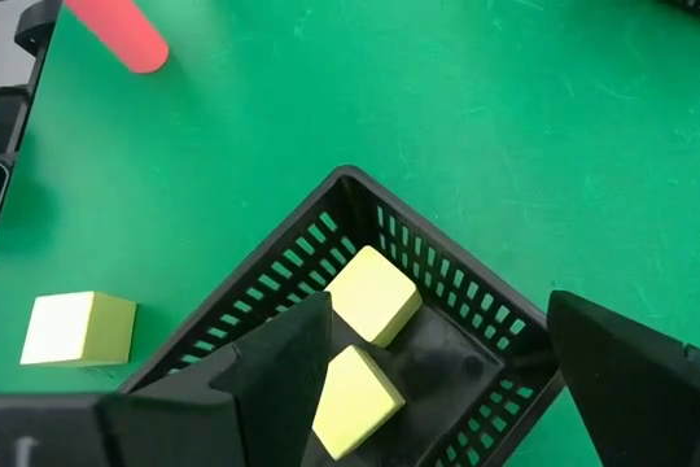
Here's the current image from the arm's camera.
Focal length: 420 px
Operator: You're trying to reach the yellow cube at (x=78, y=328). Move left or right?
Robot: left
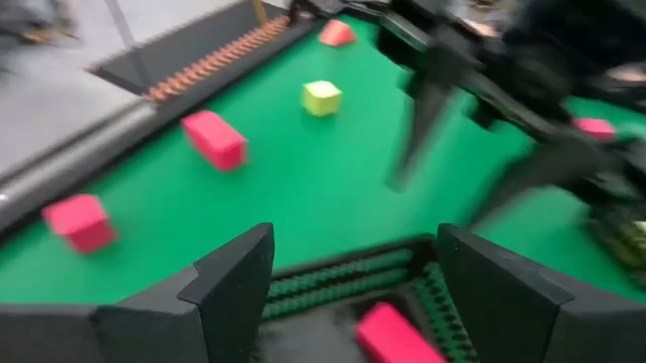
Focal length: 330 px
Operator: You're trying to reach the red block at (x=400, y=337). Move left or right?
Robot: right
